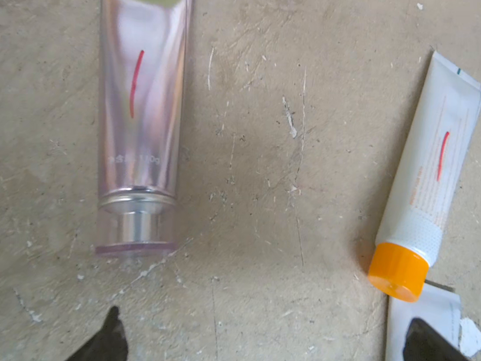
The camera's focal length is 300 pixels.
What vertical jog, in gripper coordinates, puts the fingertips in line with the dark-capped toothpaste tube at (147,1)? up: 93 millimetres
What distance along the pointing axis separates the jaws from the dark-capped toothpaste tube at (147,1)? 136 millimetres
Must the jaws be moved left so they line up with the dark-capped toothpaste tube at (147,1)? yes
